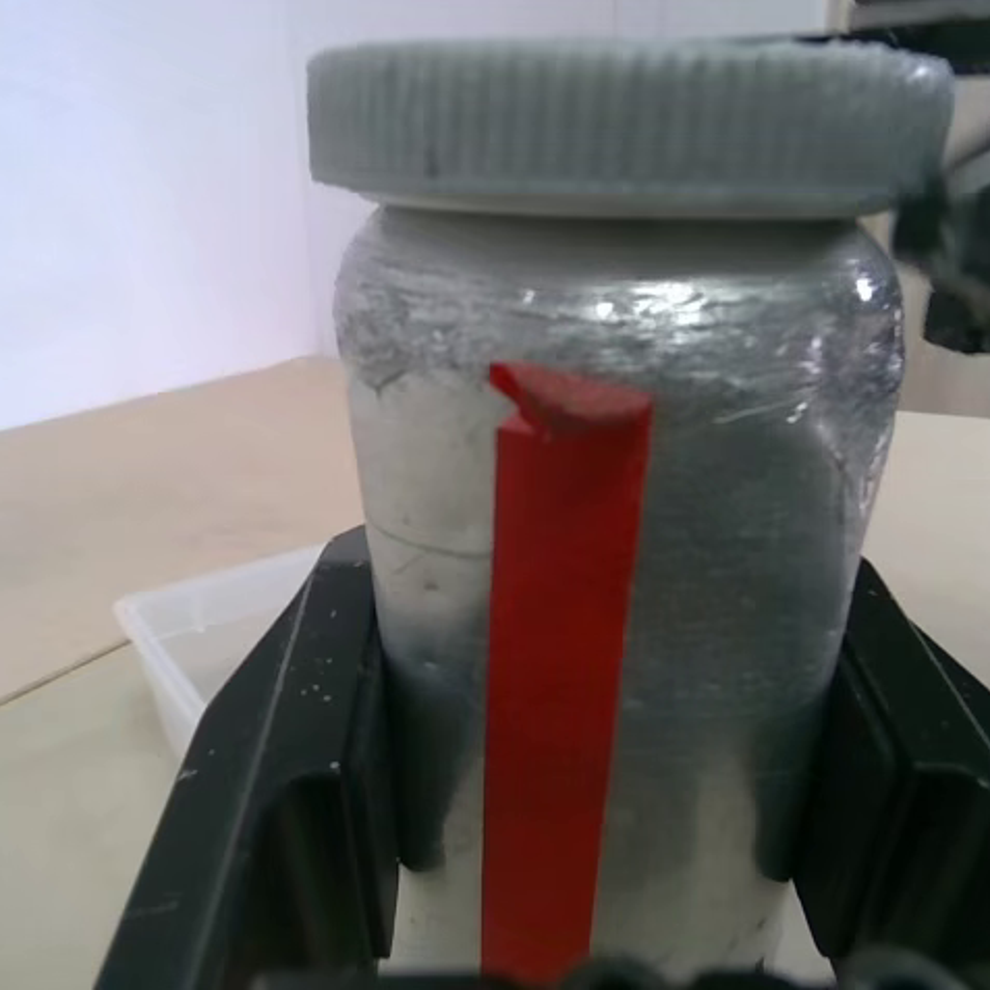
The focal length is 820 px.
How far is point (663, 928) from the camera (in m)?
0.071
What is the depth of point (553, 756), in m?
0.063
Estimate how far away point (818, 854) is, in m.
0.070
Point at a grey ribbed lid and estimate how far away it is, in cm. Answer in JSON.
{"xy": [795, 129], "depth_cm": 5.3}
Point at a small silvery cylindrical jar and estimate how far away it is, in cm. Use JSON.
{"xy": [594, 262], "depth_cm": 5.6}
